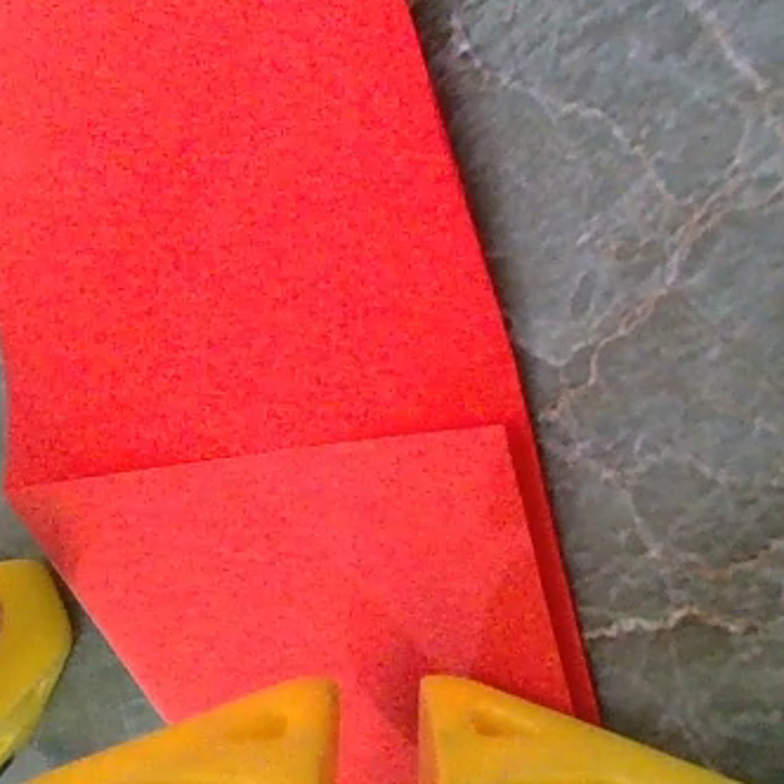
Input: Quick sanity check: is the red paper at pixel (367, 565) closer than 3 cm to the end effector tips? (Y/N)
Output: Y
